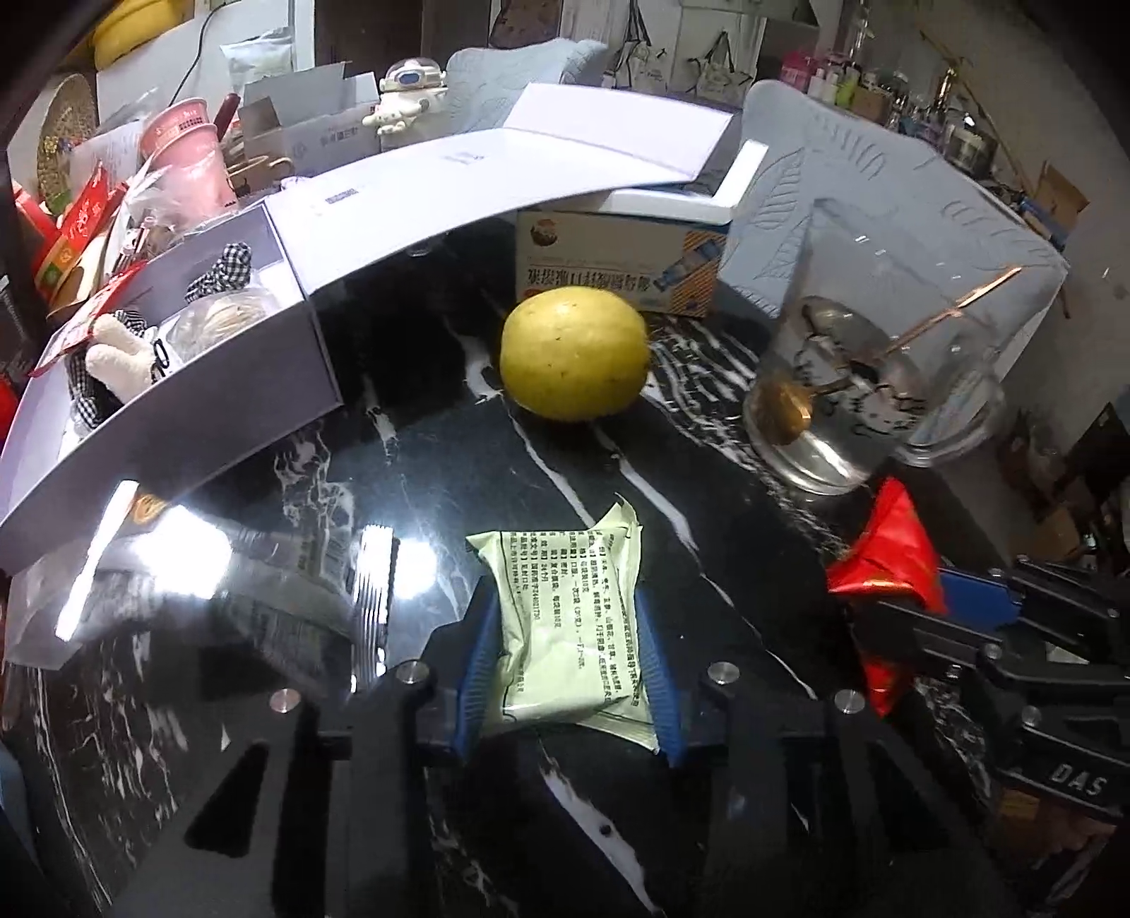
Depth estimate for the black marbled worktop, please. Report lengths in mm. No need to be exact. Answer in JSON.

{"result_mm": 169}

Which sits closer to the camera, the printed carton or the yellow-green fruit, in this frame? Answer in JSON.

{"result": "yellow-green fruit"}

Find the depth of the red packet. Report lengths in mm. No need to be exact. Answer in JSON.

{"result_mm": 103}

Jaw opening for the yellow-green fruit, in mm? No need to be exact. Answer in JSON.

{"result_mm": 57}

